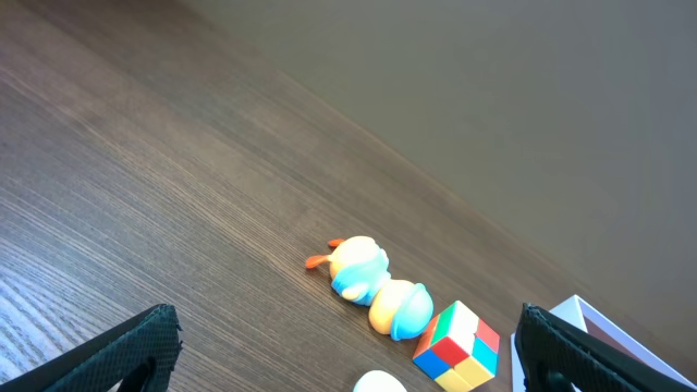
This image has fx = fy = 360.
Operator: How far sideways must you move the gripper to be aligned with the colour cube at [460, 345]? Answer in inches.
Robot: 3.6 in to the right, approximately.
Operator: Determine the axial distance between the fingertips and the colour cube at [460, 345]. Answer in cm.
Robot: Approx. 13.3 cm.
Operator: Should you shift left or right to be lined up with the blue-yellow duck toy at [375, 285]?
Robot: Right.
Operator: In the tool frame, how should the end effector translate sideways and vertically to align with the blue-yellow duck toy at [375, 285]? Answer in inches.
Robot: Move 0.9 in to the right and 5.3 in down.
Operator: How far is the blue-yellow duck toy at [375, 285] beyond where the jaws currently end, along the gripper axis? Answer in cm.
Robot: Something like 17.5 cm.
